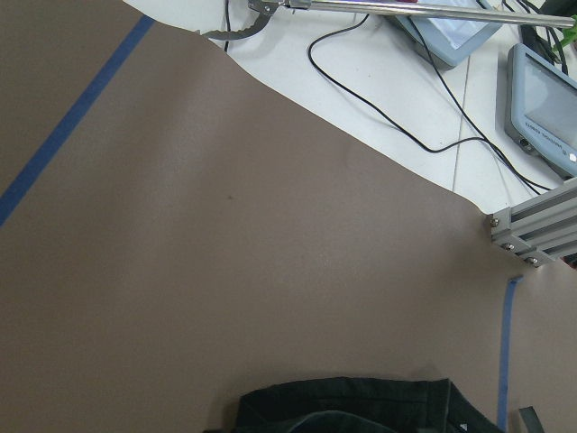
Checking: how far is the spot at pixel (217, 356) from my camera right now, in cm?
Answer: About 27.1 centimeters.
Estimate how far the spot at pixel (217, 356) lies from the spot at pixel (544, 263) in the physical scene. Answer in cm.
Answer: Just about 34.0 centimeters.
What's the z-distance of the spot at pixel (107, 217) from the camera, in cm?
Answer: 27.3 centimeters from the camera.
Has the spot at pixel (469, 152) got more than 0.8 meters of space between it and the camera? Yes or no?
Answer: No.
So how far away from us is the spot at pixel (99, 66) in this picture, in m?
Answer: Roughly 0.309 meters.
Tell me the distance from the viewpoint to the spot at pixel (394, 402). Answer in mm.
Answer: It's about 308 millimeters away.
